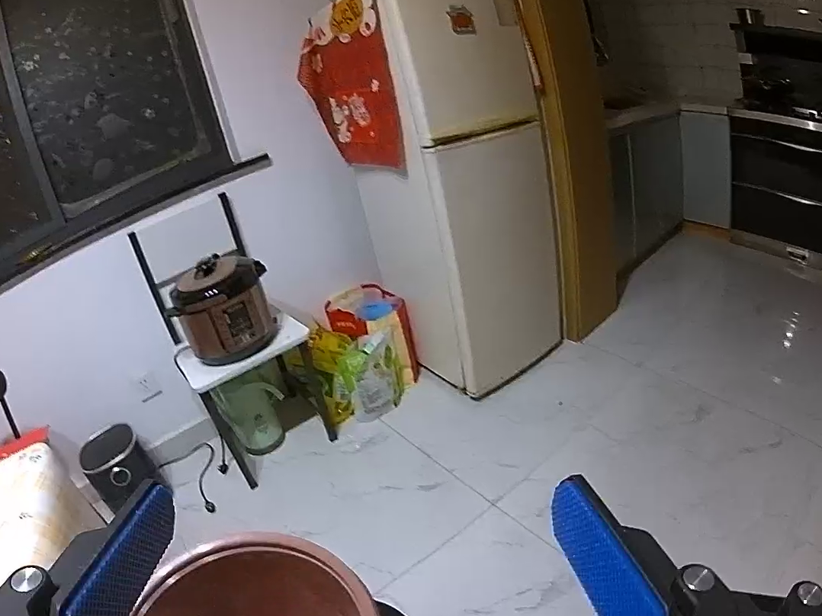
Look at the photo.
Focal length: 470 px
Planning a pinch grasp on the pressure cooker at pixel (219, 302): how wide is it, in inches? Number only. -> 10.3
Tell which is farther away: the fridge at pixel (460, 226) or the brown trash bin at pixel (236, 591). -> fridge
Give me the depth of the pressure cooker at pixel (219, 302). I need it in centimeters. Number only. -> 123.0
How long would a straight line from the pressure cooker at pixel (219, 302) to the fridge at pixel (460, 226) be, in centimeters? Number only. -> 70.6
